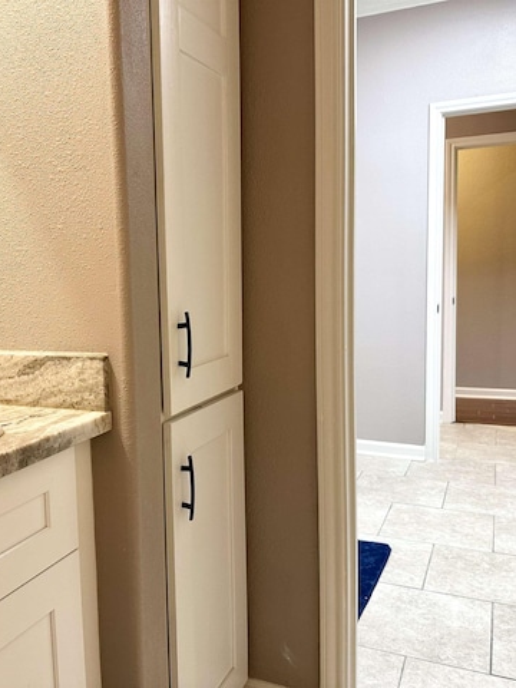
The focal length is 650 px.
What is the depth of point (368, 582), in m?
2.527
